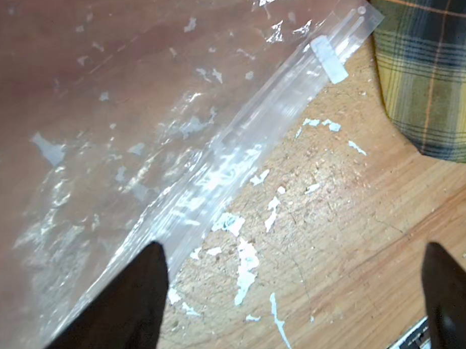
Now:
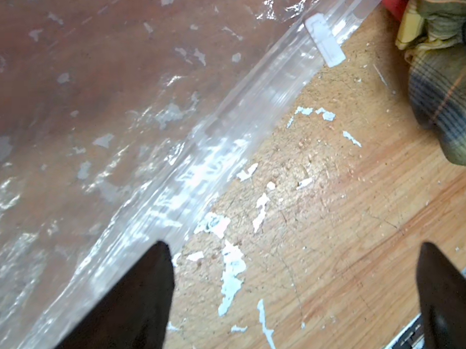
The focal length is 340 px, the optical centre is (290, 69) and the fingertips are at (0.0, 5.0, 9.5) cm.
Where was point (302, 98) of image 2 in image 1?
[309, 111]
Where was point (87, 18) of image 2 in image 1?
[122, 46]
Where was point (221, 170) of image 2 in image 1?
[234, 176]
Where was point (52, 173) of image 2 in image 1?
[95, 176]
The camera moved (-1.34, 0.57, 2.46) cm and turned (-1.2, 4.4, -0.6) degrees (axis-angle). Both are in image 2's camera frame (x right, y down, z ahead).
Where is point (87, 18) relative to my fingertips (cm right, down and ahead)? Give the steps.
Same point in image 1: (122, 46)
Lens distortion: small, but non-square pixels can throw off triangulation
Depth by eye ≈ 17.2 cm
Right of the camera ≈ -10.3 cm
Down from the camera ≈ -2.4 cm
Offset = (right, down, depth) - fingertips = (-10.3, -2.4, 17.2) - (0.0, 5.0, 9.5) = (-10.3, -7.4, 7.7) cm
Between the fingers? no
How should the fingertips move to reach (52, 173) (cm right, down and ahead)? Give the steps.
Same point in image 1: (95, 176)
Lens distortion: small
With the camera's turn undone = (95, 176) rotated by (1.2, -4.4, 0.6) degrees = (59, 171)
Shift in x = 59 - 52 = 7 px, too small to triangulate
Depth by eye ≈ 16.3 cm
Right of the camera ≈ -11.4 cm
Down from the camera ≈ 4.7 cm
Offset = (right, down, depth) - fingertips = (-11.4, 4.7, 16.3) - (0.0, 5.0, 9.5) = (-11.4, -0.3, 6.8) cm
Between the fingers? no
